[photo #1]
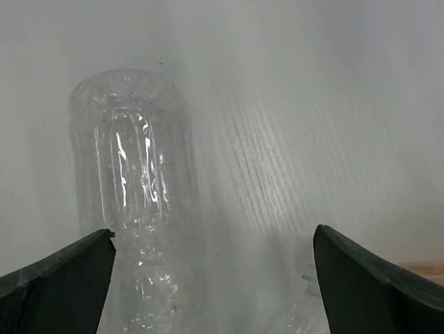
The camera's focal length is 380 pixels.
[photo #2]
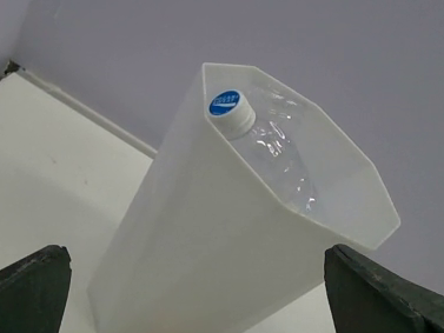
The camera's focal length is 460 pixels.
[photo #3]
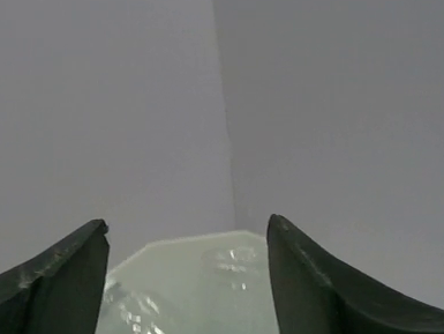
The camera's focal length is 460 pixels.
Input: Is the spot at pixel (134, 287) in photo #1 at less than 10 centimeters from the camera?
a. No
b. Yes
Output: a.
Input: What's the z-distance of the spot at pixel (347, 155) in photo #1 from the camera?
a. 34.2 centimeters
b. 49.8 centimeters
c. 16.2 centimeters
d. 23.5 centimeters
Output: d.
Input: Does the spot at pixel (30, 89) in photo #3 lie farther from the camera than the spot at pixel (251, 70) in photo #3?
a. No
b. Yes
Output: a.
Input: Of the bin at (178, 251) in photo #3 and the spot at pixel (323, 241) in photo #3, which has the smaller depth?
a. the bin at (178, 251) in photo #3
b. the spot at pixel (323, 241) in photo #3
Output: a.
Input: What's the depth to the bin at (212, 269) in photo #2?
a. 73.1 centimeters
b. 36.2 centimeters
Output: b.
